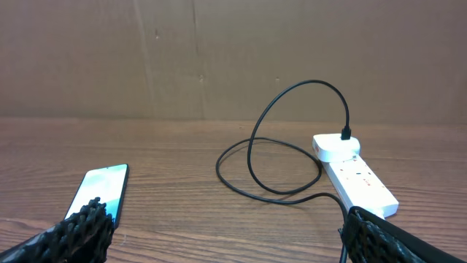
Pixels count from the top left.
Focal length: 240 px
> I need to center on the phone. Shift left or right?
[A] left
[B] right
A
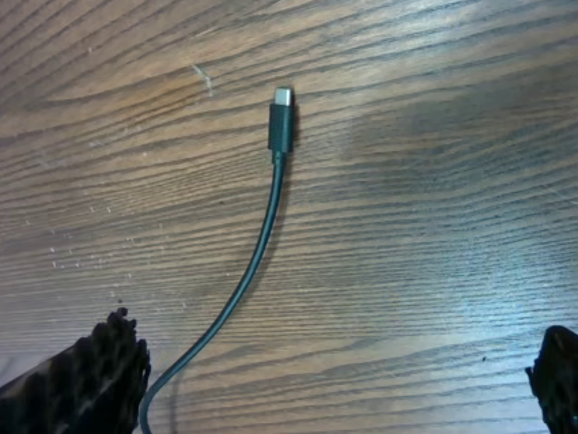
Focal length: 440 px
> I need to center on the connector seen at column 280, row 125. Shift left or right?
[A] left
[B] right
A
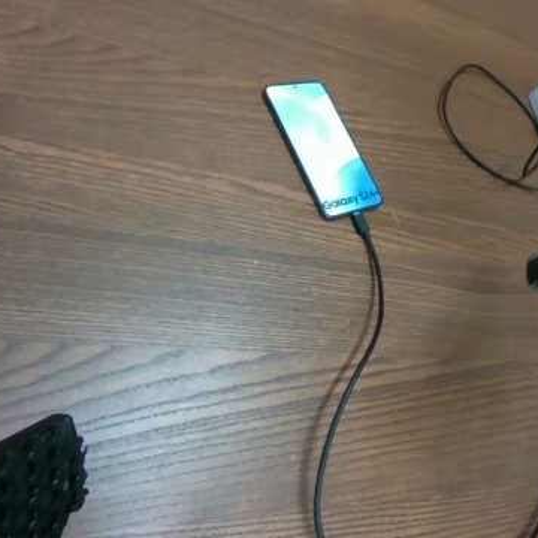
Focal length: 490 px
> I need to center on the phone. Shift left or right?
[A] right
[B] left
A
